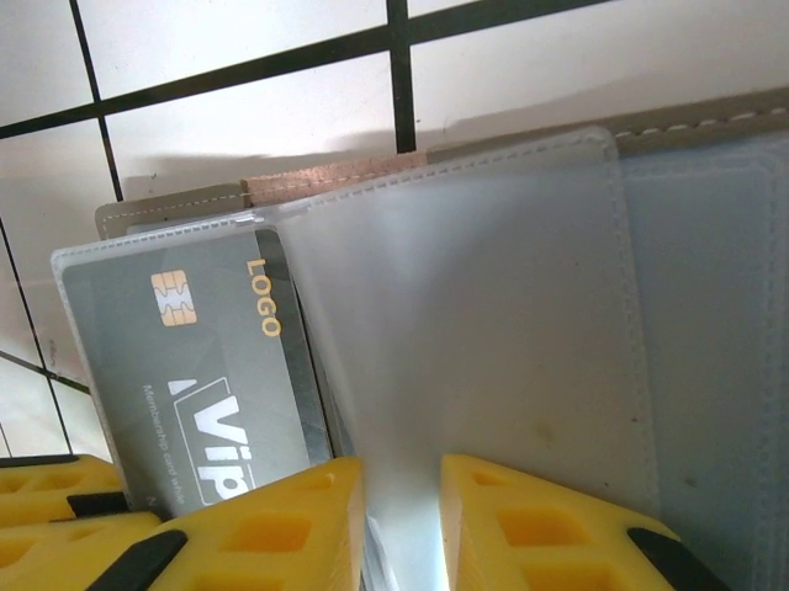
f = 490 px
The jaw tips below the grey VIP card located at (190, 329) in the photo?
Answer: yes
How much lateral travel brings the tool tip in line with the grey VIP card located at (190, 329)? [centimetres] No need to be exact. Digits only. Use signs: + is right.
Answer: -4
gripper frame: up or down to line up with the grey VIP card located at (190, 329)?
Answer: up
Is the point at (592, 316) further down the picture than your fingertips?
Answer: no
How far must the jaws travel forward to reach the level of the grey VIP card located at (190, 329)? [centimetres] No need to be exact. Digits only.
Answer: 2
